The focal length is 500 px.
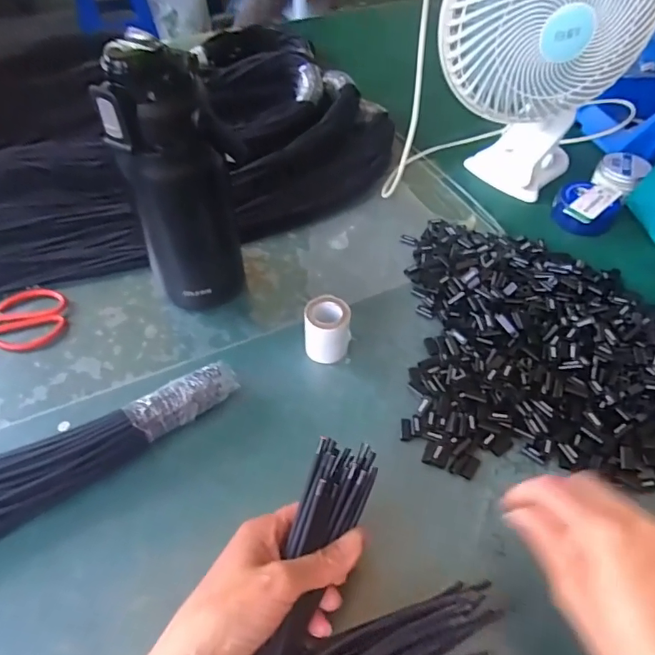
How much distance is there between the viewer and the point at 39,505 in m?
0.377

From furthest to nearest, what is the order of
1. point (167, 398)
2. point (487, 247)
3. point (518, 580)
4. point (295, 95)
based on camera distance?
point (295, 95) > point (487, 247) > point (167, 398) > point (518, 580)

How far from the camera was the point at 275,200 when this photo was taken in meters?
0.629

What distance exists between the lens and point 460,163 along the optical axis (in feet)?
2.334

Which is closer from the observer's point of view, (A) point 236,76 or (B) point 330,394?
(B) point 330,394

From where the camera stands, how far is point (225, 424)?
439 millimetres

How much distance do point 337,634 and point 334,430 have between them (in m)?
0.154

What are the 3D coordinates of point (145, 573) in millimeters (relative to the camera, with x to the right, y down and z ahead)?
(-132, 178, 362)

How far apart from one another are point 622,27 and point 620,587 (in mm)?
484

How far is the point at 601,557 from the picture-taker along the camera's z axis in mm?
263

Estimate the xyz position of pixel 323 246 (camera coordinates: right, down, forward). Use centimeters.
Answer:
(-0.5, -9.6, 59.3)

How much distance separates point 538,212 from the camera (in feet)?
2.104

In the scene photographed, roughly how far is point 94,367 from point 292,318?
19.9 cm

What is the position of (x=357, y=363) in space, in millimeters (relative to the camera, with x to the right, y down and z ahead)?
(29, 35, 481)

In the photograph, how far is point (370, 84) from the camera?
1.057 metres

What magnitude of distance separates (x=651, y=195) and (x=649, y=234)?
0.046 metres

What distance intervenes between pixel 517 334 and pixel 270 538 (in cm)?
29.7

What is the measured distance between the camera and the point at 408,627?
1.085 feet

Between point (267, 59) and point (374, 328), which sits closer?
point (374, 328)

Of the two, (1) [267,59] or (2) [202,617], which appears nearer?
(2) [202,617]

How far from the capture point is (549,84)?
51.0cm

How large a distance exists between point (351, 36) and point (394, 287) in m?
0.726

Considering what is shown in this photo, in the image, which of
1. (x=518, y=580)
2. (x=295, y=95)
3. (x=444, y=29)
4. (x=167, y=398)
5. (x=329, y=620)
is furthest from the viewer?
(x=295, y=95)
